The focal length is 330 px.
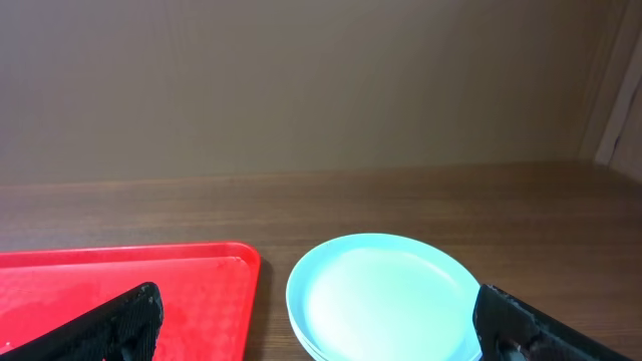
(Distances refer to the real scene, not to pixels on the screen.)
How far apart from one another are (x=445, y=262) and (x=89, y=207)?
55.7 cm

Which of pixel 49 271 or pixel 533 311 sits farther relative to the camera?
pixel 49 271

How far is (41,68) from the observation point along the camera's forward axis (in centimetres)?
54.4

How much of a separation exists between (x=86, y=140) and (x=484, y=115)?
742 mm

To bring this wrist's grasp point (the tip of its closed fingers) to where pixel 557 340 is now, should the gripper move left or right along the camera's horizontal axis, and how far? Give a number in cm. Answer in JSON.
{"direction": "right", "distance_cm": 4.7}

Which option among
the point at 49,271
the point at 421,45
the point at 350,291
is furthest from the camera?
the point at 421,45

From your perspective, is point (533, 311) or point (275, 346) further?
point (275, 346)

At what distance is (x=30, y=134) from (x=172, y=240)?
398 mm

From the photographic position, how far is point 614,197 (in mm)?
498

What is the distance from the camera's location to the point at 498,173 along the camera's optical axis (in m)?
0.589

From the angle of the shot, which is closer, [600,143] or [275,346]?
[275,346]

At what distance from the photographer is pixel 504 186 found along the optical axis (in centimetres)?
54.8

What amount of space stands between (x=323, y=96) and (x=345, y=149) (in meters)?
0.109

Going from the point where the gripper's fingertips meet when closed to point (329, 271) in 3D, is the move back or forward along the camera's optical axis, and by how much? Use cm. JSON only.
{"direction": "forward", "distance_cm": 26.3}

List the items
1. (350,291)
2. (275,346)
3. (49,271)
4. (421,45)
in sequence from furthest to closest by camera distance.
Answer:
(421,45) > (49,271) > (350,291) > (275,346)

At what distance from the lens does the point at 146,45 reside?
0.534 m

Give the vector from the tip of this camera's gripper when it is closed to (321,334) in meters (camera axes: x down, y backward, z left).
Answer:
(0.104, -0.196, -0.003)

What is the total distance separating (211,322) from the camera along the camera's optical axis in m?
0.315

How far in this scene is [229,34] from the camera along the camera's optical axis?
531 millimetres

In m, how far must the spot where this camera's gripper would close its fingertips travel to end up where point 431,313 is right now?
0.256

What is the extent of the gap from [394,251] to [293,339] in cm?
15.3

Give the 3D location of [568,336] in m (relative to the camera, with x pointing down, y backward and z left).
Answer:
(0.031, -0.064, -0.049)

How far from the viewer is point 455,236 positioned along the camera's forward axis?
42.6 cm

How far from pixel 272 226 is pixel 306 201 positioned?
0.085 m

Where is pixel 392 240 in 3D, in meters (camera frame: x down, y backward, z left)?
(0.072, -0.383, -0.088)

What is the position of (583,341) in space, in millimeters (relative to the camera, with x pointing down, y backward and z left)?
(31, -62, -51)

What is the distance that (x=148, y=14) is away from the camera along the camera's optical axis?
51.4cm
